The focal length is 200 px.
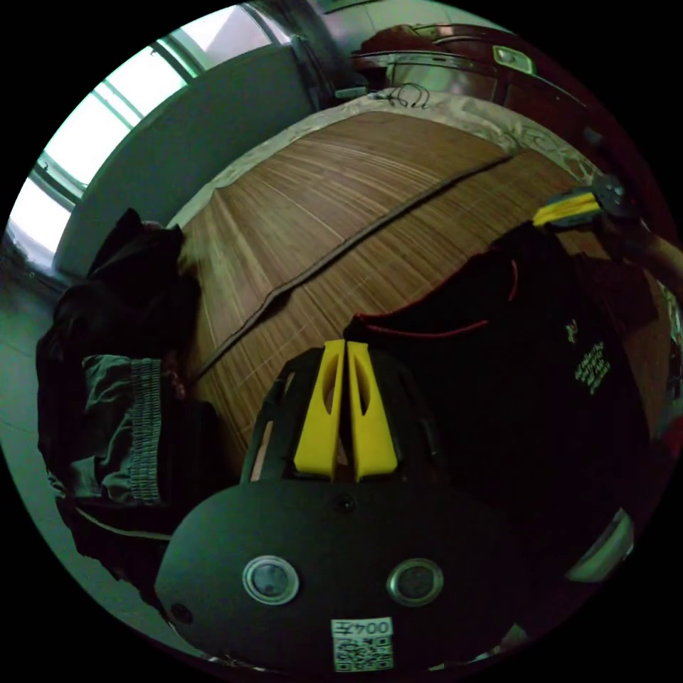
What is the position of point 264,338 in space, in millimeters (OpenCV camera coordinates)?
(-139, -17, 336)

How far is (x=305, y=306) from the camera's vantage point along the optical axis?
1.075ft

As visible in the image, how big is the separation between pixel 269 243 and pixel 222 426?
15.38 inches

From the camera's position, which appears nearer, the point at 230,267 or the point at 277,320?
the point at 277,320

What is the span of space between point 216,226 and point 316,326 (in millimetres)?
549

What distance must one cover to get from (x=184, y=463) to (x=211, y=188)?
1125 mm

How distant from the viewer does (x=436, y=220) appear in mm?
307

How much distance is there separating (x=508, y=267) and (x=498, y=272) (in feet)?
0.077

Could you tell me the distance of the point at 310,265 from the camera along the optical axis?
344 mm

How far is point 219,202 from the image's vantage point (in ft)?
1.850

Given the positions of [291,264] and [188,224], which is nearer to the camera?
[291,264]

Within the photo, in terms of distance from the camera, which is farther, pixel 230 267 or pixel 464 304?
pixel 230 267

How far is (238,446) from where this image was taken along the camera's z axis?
0.303 m

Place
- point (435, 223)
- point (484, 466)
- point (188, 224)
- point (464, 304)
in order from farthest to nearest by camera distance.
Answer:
point (188, 224)
point (435, 223)
point (464, 304)
point (484, 466)

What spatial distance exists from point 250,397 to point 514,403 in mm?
405

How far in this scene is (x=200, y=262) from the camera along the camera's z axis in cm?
46.9

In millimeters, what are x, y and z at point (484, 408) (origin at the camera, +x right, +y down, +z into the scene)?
(185, 78, 216)

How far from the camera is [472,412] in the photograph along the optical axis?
22.0 cm

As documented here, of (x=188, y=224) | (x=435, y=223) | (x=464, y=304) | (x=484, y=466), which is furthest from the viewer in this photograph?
(x=188, y=224)

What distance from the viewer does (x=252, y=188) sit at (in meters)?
0.513

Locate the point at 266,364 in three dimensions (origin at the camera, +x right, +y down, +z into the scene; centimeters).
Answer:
(-13.0, 2.8, 32.3)

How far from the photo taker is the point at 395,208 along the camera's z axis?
333 millimetres

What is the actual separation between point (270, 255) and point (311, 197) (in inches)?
7.49
